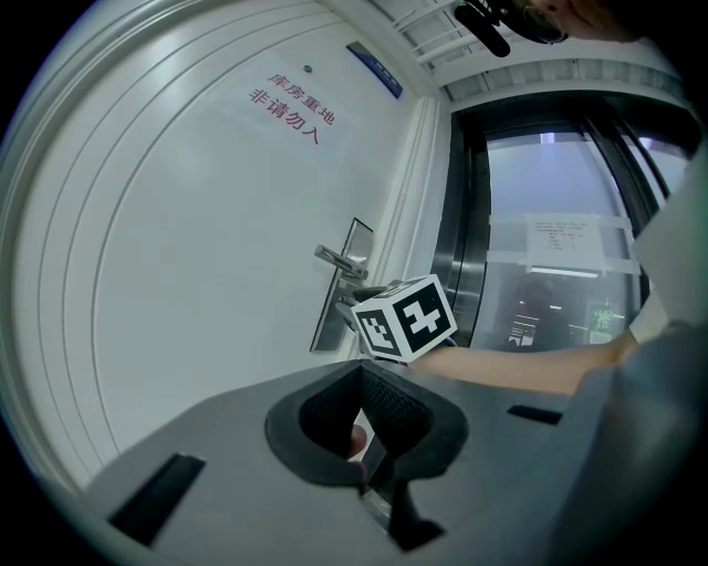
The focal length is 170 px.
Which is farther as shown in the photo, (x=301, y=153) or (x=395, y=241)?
(x=395, y=241)

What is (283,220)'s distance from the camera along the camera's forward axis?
11.42 inches

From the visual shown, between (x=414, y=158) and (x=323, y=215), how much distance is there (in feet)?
1.38

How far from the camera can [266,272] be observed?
28.1 centimetres

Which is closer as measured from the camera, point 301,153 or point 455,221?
point 301,153

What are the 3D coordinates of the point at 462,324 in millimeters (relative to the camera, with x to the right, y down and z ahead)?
(424, 173, 590)

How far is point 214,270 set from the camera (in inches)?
8.84

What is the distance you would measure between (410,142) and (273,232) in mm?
593

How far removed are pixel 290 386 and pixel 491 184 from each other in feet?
3.52

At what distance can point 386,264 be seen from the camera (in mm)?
439

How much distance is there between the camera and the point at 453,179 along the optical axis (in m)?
0.68

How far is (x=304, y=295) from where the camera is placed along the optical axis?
33.4 cm

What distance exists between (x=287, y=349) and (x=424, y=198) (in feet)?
1.93

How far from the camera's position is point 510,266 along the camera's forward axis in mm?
525

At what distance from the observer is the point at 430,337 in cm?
14.8

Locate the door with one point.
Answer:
(199, 255)

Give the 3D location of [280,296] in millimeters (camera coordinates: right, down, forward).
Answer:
(-146, 30, 302)

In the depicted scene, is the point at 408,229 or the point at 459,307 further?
the point at 459,307
